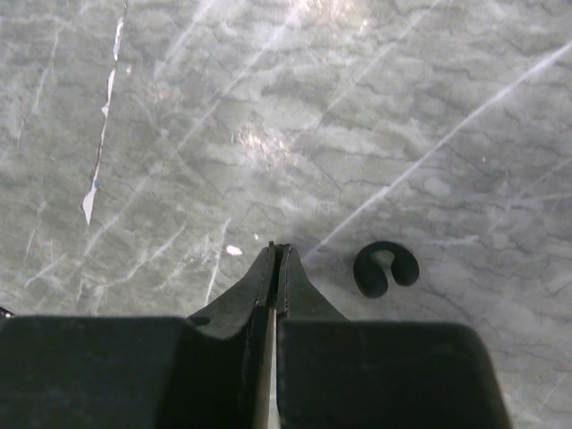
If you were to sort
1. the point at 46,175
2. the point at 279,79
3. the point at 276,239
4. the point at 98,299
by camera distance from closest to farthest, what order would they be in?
1. the point at 279,79
2. the point at 276,239
3. the point at 46,175
4. the point at 98,299

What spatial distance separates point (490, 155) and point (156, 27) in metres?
0.146

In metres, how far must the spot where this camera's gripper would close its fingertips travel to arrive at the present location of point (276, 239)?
0.019

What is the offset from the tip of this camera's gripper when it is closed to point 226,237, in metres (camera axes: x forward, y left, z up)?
(0.025, 0.027, 0.006)

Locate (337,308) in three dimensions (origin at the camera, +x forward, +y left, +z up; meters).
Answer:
(0.170, -0.022, -0.047)

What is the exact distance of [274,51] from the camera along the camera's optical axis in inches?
5.51

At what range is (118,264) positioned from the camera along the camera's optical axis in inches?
7.91

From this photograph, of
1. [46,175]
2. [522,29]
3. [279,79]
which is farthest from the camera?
[46,175]

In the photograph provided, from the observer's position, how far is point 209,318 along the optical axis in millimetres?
76

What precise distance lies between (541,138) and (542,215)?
0.030 metres

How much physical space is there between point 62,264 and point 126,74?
127 millimetres

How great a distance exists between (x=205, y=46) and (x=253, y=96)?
0.096 ft

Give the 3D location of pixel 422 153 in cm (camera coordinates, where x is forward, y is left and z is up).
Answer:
(13.7, -5.1, 2.3)

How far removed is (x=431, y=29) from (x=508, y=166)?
57 millimetres

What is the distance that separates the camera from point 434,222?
0.144 metres

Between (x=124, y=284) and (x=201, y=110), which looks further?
(x=124, y=284)

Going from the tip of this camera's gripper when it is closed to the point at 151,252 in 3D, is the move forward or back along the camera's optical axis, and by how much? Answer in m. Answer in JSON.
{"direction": "forward", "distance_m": 0.042}

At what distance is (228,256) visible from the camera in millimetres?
178

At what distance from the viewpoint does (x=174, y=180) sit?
0.565 feet

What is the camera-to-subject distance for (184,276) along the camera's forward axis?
0.623ft

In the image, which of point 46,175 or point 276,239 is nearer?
point 276,239

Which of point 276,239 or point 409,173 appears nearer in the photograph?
point 409,173

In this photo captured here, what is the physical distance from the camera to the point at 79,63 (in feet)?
0.544

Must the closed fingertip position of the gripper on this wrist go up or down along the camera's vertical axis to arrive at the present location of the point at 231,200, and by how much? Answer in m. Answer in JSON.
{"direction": "up", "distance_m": 0.024}

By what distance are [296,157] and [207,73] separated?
0.052 metres

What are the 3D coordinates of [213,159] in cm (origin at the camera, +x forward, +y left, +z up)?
(16.3, 3.7, 2.5)

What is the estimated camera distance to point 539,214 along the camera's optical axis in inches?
5.21
